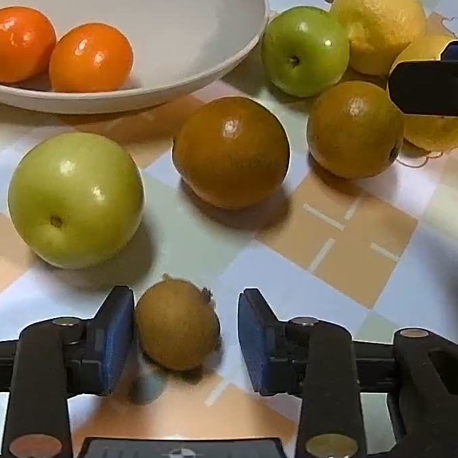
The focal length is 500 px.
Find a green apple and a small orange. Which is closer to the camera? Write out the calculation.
Green apple: pixel (77, 185), depth ≈ 15.7 cm
Small orange: pixel (92, 54), depth ≈ 21.6 cm
Compare the depths: 15.7 < 21.6
Closer to the camera: green apple
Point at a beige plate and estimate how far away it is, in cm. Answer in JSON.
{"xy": [189, 12], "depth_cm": 29.6}
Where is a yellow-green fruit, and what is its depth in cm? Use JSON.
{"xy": [432, 134], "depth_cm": 21.6}
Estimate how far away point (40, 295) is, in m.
0.174
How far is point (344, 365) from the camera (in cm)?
8.3
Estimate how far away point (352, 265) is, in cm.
19.3
